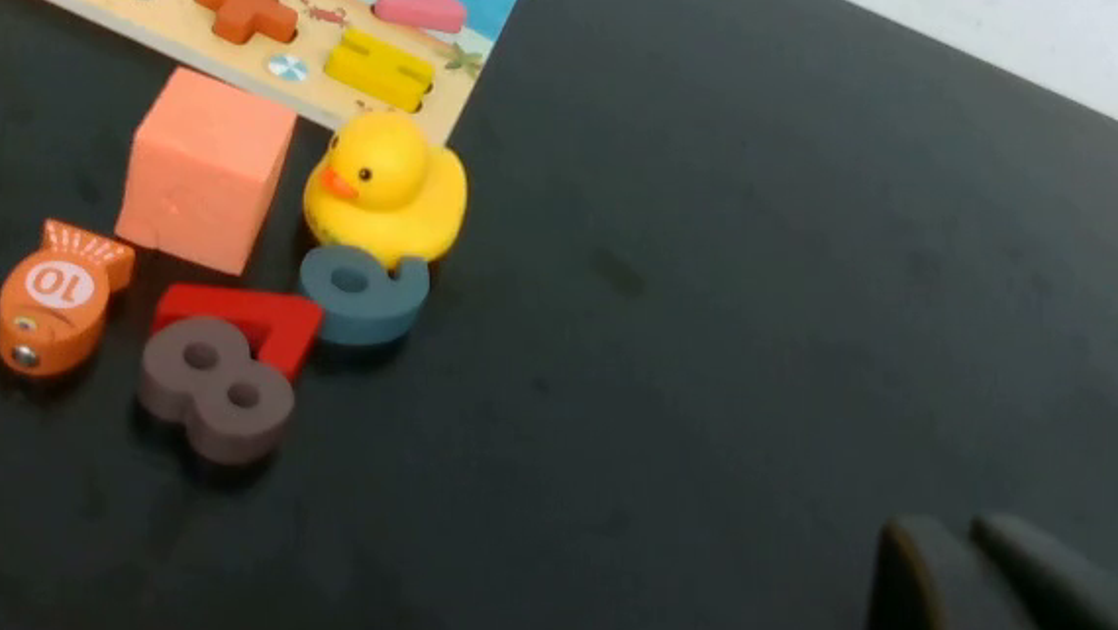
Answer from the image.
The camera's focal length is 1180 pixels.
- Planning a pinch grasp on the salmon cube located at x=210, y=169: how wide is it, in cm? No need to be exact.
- 4 centimeters
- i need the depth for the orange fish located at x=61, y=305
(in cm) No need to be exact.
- 29 centimeters
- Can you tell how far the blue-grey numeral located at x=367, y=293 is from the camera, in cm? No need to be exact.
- 33 centimeters
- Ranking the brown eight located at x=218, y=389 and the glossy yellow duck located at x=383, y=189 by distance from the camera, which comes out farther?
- the glossy yellow duck
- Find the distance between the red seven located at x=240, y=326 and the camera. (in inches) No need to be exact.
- 12 inches
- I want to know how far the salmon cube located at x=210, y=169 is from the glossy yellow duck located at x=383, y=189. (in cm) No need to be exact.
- 5 centimeters
